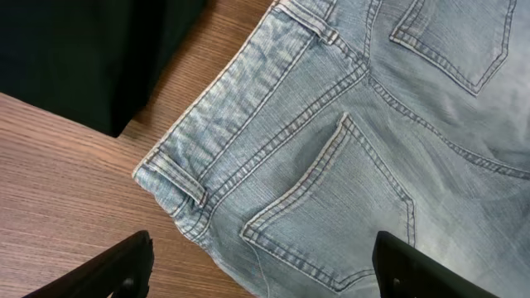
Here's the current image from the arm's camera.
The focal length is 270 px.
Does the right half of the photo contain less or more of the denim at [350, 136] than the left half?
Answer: more
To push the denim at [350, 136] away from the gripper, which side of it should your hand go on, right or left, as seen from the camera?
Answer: left
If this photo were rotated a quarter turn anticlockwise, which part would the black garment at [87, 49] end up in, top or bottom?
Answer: bottom
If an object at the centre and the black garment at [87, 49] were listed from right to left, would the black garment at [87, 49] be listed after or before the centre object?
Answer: after
